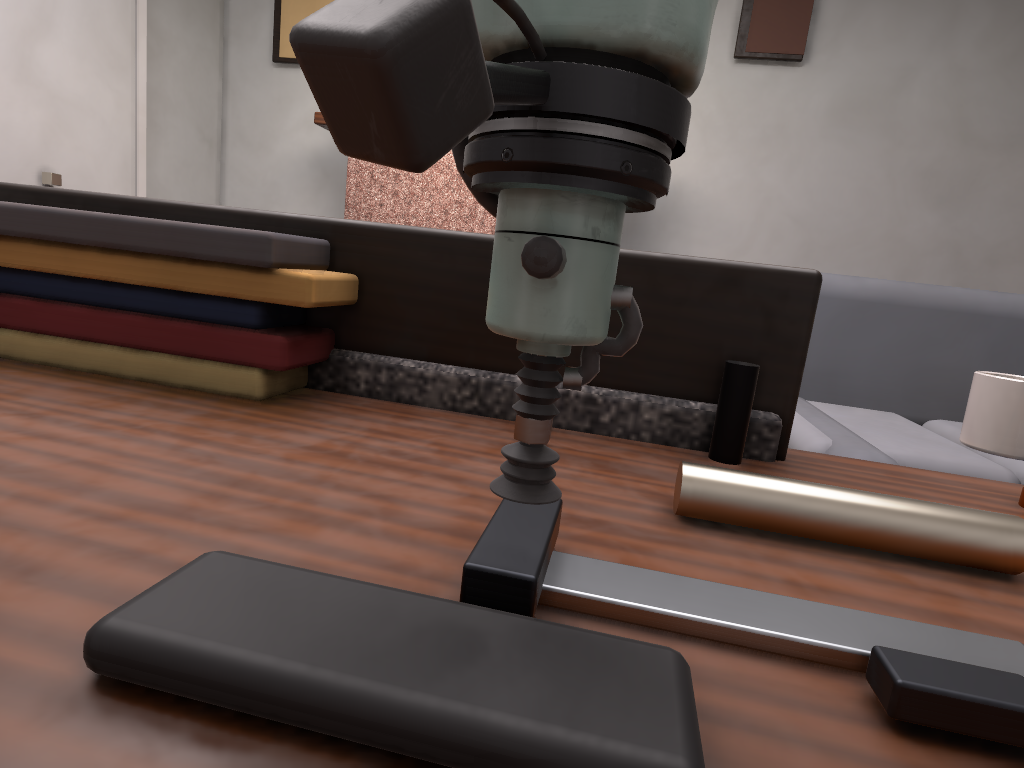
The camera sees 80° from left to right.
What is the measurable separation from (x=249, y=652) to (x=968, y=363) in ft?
7.53

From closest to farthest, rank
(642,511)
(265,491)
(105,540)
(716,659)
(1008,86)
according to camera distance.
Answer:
(716,659) < (105,540) < (265,491) < (642,511) < (1008,86)

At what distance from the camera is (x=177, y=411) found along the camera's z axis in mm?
452

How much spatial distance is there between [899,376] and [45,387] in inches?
85.70

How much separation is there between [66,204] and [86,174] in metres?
2.75

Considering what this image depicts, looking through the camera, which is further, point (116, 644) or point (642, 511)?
point (642, 511)

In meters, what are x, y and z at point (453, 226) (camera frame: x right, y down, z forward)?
(-0.289, -0.778, 2.993)

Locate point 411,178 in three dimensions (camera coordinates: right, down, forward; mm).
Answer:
(-497, -1016, 2995)

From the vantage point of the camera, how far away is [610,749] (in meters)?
0.15

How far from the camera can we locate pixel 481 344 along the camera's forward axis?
544 millimetres

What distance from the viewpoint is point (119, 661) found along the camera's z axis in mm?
172

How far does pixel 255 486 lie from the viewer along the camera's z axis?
1.086 ft

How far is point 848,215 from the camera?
312.0cm

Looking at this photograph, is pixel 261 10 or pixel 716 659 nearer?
pixel 716 659

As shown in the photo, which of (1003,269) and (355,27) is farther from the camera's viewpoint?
(1003,269)

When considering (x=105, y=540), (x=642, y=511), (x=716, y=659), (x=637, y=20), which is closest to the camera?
(x=637, y=20)

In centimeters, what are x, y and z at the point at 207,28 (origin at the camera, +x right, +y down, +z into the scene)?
(-174.5, -203.7, 347.1)

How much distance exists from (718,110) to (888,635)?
3423 mm

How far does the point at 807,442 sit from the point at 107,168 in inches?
126.34

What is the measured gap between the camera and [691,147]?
321.1 centimetres

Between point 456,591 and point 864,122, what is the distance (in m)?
3.60

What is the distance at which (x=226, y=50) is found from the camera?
142.34 inches

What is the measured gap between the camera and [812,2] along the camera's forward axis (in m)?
2.96
